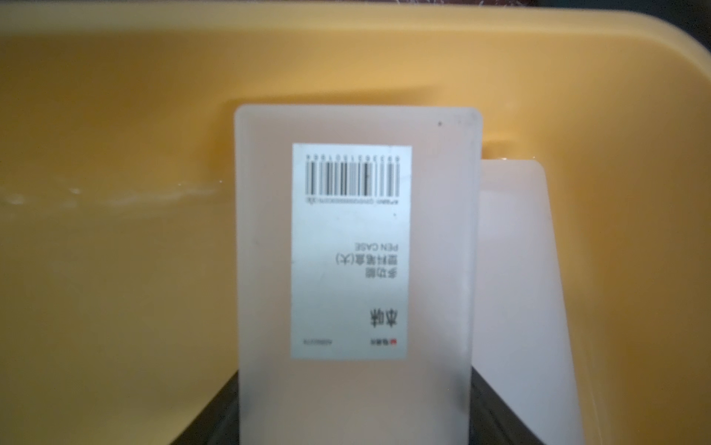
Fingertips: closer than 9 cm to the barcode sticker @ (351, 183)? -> Yes.
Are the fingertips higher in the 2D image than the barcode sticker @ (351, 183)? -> No.
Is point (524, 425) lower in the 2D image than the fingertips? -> Yes.
